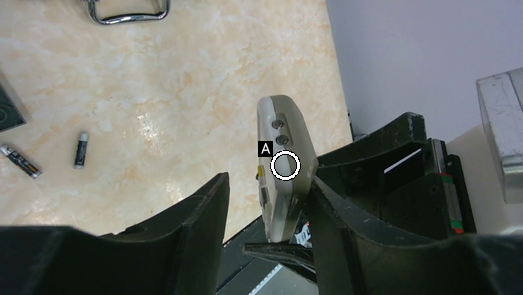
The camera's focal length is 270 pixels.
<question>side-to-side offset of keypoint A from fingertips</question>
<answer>right 8mm</answer>
